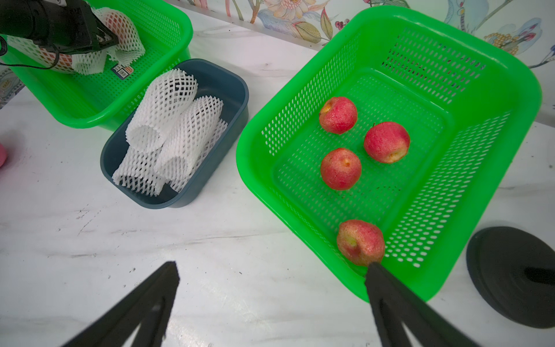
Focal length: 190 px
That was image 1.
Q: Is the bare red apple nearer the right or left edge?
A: right
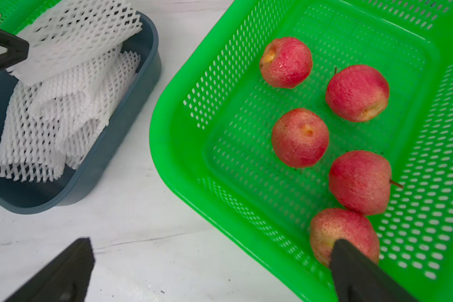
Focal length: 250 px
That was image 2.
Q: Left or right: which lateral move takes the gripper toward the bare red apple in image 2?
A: right
